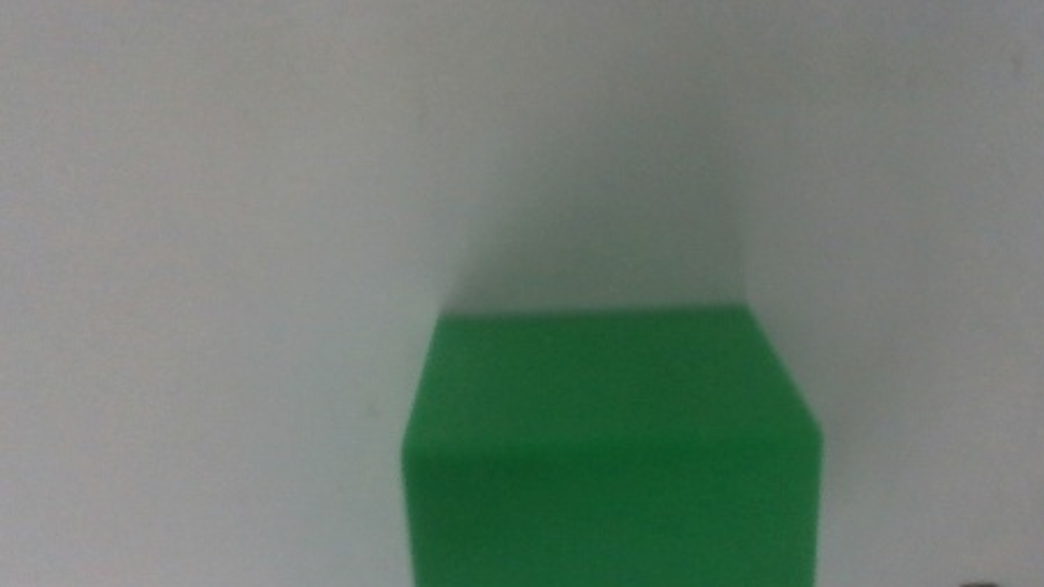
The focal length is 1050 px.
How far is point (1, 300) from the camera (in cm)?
14.7
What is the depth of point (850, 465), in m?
0.17
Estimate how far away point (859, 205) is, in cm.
15.1
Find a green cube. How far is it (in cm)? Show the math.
Pixel: (615, 548)
Endpoints: (411, 552), (816, 532)
Apparent size = √((816 − 411)² + (552 − 532)²) = 405 px
Physical size ≈ 4.8 cm
Distance = focal length × physical size ÷ apparent size = 1050 × 4.8 ÷ 405 = 12.4 cm
